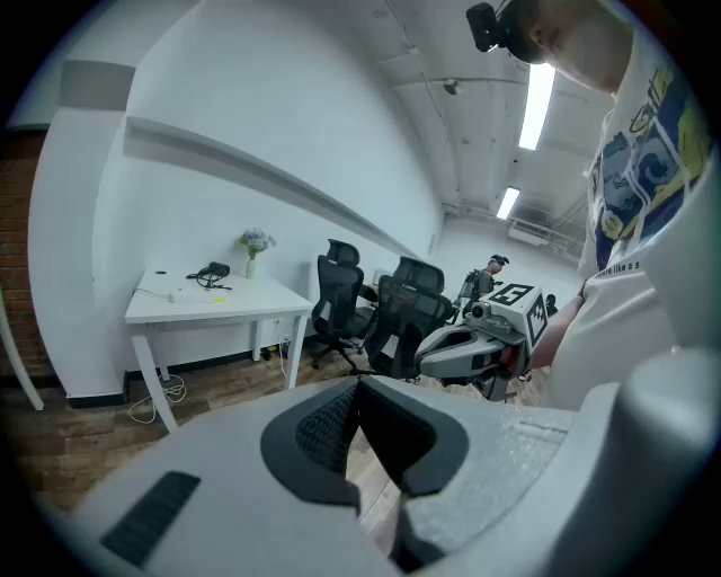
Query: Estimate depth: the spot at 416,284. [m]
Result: The camera is 1.05 m from the spot at 416,284.
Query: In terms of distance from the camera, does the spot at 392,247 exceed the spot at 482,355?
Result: yes
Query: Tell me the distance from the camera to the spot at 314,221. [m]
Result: Estimated at 1.49 m.
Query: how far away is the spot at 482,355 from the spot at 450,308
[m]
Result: ~0.87 m
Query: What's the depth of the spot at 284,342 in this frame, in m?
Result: 1.61 m.
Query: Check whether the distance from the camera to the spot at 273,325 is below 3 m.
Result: yes
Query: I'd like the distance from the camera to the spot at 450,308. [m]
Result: Approximately 0.92 m.
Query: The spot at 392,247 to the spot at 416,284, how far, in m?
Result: The distance is about 2.02 m.
